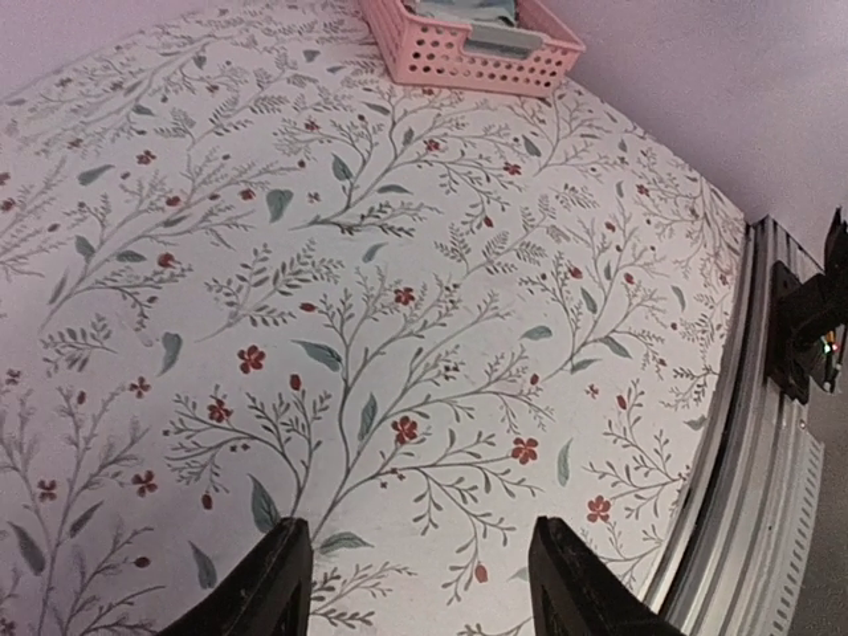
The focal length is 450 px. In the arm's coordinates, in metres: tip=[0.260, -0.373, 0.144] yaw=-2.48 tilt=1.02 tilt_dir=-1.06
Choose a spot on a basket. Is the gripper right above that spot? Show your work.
Basket: pixel (425, 52)
Where the gripper would land: (357, 552)
Offset right in the image: about 0.025 m
Offset up in the image: about 0.411 m
Image right, in the arm's axes = (cos(yaw), sin(yaw)) = (cos(-2.48), sin(-2.48)) = (-0.789, -0.614)
Image up, in the arm's axes = (-sin(yaw), cos(yaw)) = (0.614, -0.789)
Move = offset right * image right + offset up * image up = 0.025 * (-0.789, -0.614) + 0.411 * (0.614, -0.789) = (0.233, -0.340) m
Target = tip + move = (0.260, -0.373) + (0.233, -0.340) = (0.493, -0.713) m
Length of the move = sqrt(0.233^2 + (-0.340)^2) = 0.412 m
Lined up (within 0.02 m)? 0.412 >= 0.02, so no
